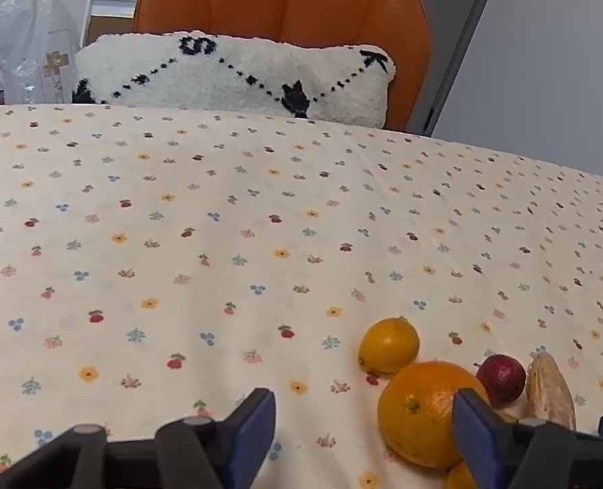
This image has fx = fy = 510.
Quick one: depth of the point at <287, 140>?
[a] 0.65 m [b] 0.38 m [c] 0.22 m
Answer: b
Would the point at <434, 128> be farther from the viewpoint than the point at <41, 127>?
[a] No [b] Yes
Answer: b
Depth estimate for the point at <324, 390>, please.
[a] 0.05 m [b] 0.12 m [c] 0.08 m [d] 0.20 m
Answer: d
